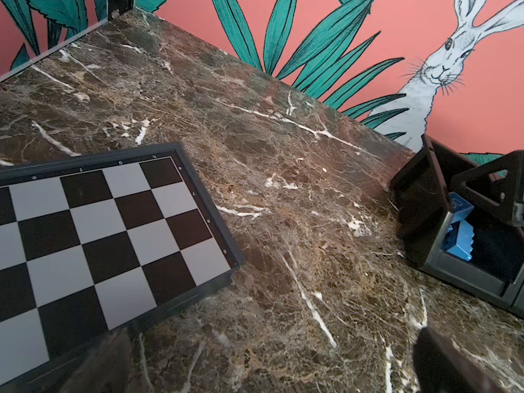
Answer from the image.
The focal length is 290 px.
Would you be wrong to say the black plastic bin at (506, 259) is in neither the centre nor the right of the picture? Answer in JSON.
Answer:
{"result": "yes"}
Moving sideways, through which edge could the checkerboard at (13, 261) leave the frame only after the longer trip: right or left? Answer in JSON.
Answer:
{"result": "right"}
